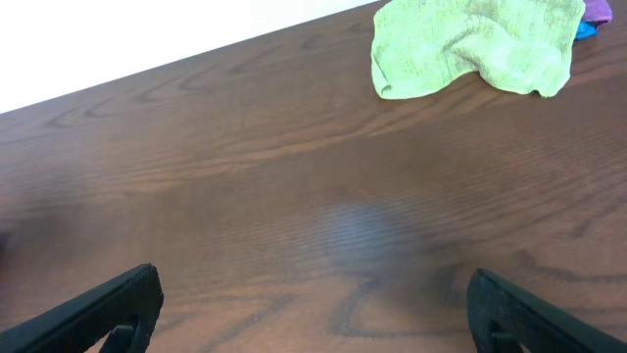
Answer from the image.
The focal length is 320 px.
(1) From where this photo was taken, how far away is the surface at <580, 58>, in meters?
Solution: It's 0.397 m away.
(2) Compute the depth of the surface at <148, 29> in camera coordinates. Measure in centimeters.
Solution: 62.3 cm from the camera.
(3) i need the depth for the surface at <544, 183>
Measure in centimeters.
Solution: It's 31.0 cm away.
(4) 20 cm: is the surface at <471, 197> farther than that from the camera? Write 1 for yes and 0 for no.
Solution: 1
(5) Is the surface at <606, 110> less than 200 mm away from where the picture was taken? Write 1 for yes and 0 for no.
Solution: 0
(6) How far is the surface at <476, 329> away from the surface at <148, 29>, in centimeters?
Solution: Best guess: 72.8 cm.
